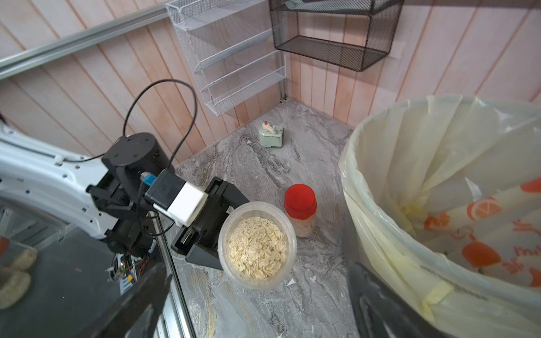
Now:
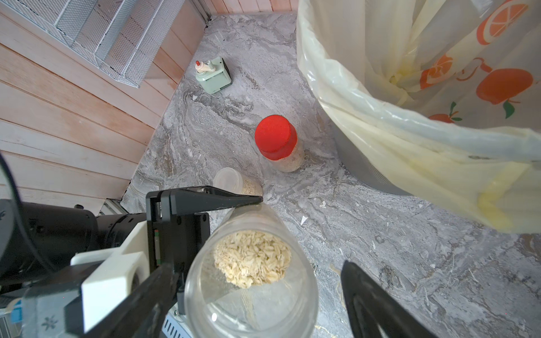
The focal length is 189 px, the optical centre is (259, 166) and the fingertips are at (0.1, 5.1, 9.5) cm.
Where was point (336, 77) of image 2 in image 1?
[358, 181]
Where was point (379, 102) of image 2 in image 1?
[378, 207]
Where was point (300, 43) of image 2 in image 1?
[345, 153]
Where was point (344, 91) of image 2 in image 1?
[359, 191]
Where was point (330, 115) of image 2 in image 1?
[348, 203]
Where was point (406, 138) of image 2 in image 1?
[385, 236]
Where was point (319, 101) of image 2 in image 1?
[344, 191]
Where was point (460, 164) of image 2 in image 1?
[414, 269]
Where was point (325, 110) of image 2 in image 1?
[346, 199]
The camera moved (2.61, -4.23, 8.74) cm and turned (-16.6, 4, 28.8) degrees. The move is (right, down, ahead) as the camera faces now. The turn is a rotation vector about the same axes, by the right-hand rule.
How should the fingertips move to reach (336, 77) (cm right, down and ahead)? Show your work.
Same point in image 1: (358, 181)
Lens distortion: small
Corrected for the turn = (358, 181) rotated by (16.6, -4, -28.8) degrees = (328, 80)
Parallax in x = 328 − 336 = -8 px, too small to triangulate
Depth by eye ≈ 12.9 cm
Right of the camera ≈ 5.3 cm
Down from the camera ≈ -5.7 cm
From the fingertips = (right, down, depth) − fingertips = (5.3, -5.7, 12.9) − (0.1, 5.1, 9.5) = (5.2, -10.8, 3.4) cm
Between the fingers? no
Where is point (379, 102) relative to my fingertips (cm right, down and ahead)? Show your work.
Same point in image 1: (378, 207)
Lens distortion: small, but non-square pixels can throw off triangulation
Depth by eye ≈ 11.6 cm
Right of the camera ≈ 7.4 cm
Down from the camera ≈ -3.7 cm
From the fingertips = (right, down, depth) − fingertips = (7.4, -3.7, 11.6) − (0.1, 5.1, 9.5) = (7.3, -8.8, 2.1) cm
Between the fingers? no
